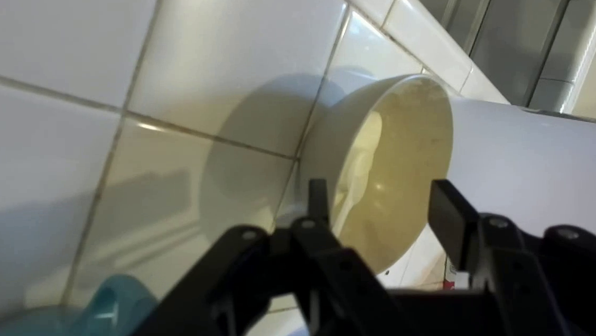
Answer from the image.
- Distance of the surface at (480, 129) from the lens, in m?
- 0.306 m
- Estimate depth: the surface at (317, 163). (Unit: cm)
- 20.6 cm
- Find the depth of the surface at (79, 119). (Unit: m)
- 0.157 m
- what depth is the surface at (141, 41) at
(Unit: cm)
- 16.3 cm
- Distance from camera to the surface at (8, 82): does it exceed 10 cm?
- yes
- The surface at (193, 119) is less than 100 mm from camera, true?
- no
